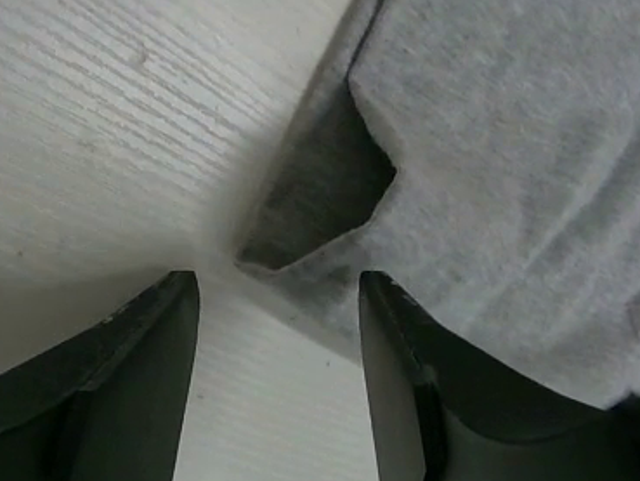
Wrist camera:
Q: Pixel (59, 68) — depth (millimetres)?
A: 127mm.
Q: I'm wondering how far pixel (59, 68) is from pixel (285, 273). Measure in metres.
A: 0.071m.
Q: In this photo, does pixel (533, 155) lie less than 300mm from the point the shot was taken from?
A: Yes.
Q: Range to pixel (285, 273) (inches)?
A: 6.6in.
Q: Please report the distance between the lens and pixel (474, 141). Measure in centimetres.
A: 20.3cm.
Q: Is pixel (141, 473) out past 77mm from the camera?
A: Yes.
